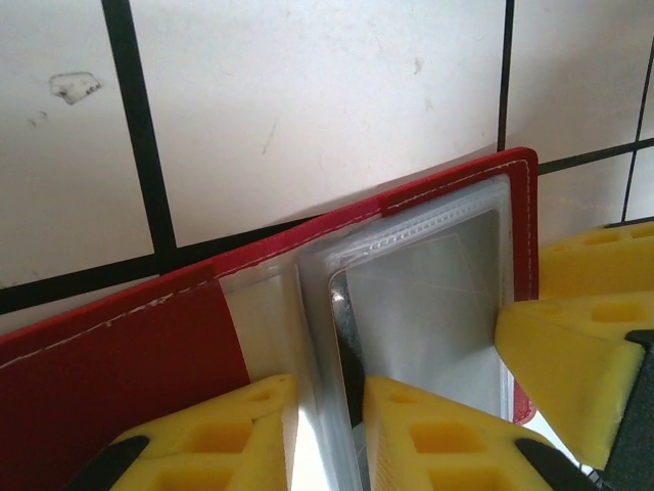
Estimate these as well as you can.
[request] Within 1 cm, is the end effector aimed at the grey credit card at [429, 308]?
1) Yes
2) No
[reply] 2)
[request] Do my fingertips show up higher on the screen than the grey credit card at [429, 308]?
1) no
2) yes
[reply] 1)
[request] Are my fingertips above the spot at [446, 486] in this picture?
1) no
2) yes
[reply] 2)
